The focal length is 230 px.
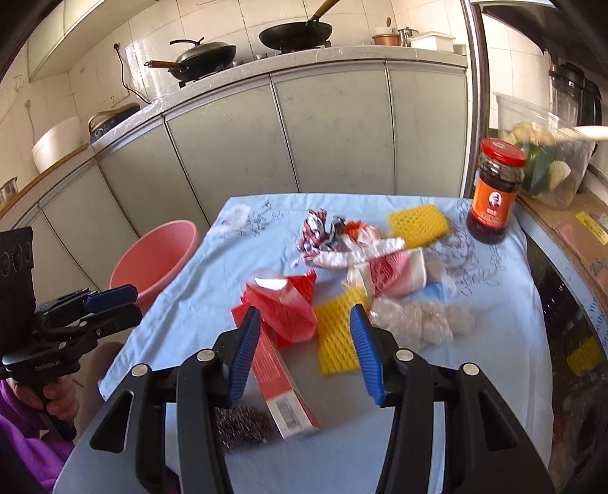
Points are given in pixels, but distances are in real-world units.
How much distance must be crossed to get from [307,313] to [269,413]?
10.2cm

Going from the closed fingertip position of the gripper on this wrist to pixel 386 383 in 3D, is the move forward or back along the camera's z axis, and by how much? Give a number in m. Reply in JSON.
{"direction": "back", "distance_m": 0.063}

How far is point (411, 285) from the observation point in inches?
9.28

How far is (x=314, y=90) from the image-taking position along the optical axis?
637mm

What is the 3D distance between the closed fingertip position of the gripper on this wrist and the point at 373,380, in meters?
0.062

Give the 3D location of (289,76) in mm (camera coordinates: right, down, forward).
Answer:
(-48, -555, 598)

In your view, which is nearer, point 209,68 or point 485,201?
point 485,201

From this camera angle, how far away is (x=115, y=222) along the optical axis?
0.762 metres

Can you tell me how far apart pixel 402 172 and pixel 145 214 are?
1.110 metres

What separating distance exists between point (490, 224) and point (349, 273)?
0.208m

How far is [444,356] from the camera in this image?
0.178 metres

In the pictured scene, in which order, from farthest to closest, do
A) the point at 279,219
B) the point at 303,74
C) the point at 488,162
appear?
the point at 303,74 → the point at 279,219 → the point at 488,162

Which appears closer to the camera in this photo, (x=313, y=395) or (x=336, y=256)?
(x=313, y=395)

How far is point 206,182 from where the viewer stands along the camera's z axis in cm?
80.8

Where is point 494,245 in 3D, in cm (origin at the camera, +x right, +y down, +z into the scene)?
(27.0, -0.7, 25.2)

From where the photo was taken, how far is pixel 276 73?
585 mm

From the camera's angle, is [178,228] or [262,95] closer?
[178,228]

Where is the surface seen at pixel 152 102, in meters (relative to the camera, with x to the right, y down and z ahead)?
(-0.931, -0.909, 0.987)

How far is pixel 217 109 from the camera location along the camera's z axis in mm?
640

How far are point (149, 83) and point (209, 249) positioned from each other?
1.384 metres

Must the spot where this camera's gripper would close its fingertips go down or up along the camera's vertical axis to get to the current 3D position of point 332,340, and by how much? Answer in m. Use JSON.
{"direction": "down", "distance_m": 0.046}

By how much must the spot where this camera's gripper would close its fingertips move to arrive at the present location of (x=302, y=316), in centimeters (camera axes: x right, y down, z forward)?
(-0.3, 2.3, 7.8)

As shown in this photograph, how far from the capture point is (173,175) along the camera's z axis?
766 millimetres

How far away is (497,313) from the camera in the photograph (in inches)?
7.34

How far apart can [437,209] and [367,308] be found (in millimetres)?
189

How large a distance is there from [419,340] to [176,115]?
888 millimetres

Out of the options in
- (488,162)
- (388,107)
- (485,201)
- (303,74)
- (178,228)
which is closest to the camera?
(488,162)
